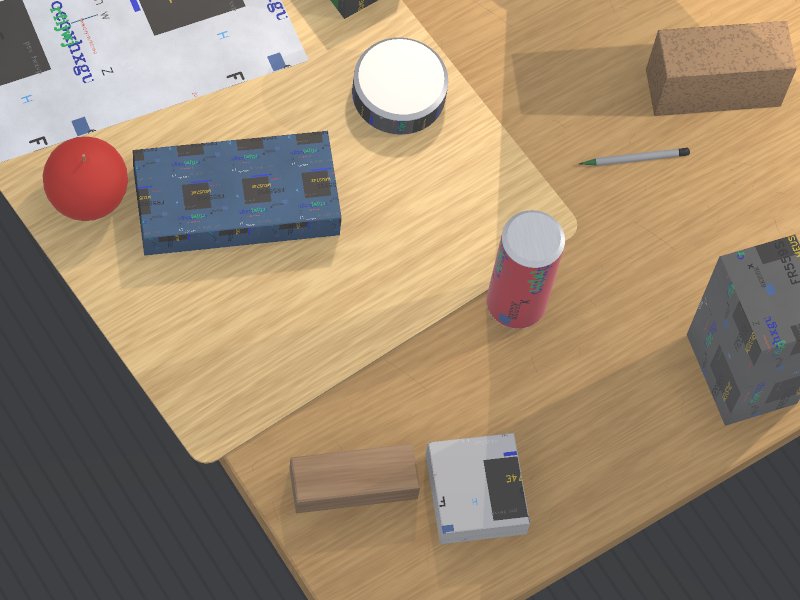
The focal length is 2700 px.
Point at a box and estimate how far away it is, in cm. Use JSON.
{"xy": [720, 68], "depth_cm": 240.2}
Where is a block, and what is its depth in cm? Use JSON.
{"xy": [354, 478], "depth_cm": 226.2}
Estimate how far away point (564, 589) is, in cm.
310.6
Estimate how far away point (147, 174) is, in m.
2.356
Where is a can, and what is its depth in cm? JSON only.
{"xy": [525, 269], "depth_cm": 224.6}
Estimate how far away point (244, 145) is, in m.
2.374
